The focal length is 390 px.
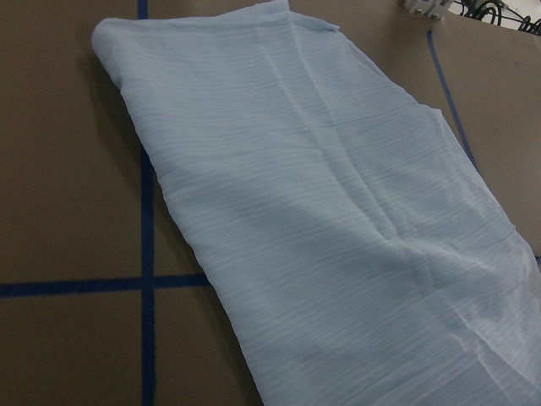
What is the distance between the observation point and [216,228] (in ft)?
1.10

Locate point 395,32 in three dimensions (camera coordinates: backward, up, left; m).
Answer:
(-0.546, 0.240, -0.173)

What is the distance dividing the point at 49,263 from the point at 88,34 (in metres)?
0.22

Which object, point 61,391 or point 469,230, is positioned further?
point 469,230

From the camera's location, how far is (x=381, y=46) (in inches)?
20.57

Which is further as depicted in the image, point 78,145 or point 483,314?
point 483,314

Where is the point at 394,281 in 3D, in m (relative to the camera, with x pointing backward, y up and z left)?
(-0.378, -0.073, -0.119)

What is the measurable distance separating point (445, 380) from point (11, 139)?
1.385ft

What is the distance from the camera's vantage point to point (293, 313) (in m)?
0.33

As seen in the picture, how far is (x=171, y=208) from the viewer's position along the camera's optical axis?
32.9cm

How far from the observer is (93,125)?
337mm

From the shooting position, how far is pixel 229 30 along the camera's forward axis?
1.393 feet

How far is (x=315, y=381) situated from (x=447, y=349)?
14.1 centimetres

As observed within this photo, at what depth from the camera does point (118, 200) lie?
0.32m

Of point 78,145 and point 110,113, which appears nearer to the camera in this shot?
point 78,145

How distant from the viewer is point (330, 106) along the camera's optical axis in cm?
44.6

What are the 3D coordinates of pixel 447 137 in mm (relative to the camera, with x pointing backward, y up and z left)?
(-494, 85, -222)

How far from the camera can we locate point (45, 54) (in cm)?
34.7

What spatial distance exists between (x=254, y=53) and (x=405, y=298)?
0.989 ft

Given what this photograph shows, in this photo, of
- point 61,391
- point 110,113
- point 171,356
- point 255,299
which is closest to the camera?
point 61,391

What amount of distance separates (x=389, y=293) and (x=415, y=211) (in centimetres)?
10.4

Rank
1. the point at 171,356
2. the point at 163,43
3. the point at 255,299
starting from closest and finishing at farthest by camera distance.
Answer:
the point at 171,356
the point at 255,299
the point at 163,43

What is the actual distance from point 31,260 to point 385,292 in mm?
295
